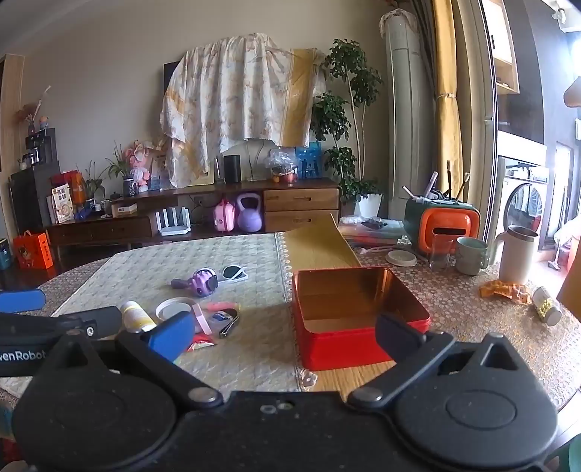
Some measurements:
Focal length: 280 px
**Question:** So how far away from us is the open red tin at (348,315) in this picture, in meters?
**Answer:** 0.48

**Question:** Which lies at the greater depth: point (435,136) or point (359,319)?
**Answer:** point (435,136)

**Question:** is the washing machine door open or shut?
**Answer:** Shut

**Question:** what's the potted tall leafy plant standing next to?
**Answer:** It's next to the wooden cabinet at the back of the room.

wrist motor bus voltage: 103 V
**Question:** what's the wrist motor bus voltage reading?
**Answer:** The wrist motor bus voltage reads 103 V.

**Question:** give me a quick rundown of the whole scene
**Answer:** A table in a home has a light patterned cover on part of it, with a red bin, mugs and assorted small items on top. Behind it are a long wooden cabinet with kettlebells and ornaments, a draped cloth and a tall plant. A washing machine is visible off to the right, and the black gripper fills the bottom of the frame.

